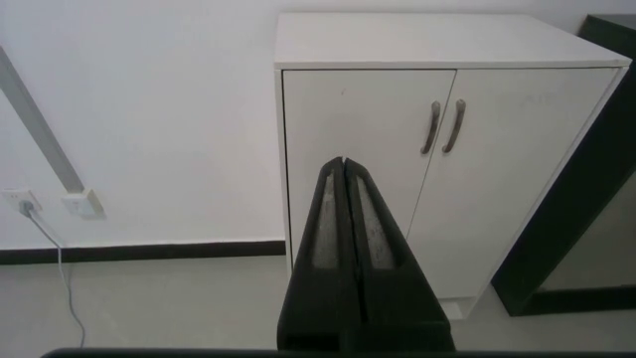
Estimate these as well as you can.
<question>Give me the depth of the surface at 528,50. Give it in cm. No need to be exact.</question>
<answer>50</answer>
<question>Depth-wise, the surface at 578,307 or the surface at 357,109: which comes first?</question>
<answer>surface at 357,109</answer>
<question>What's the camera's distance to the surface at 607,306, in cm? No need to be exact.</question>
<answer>106</answer>
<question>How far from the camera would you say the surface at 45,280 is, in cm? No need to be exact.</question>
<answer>106</answer>
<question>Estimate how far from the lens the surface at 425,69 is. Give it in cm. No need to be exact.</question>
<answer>46</answer>
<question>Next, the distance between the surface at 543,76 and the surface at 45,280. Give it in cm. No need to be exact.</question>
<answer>143</answer>
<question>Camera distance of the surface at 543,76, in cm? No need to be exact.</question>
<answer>48</answer>
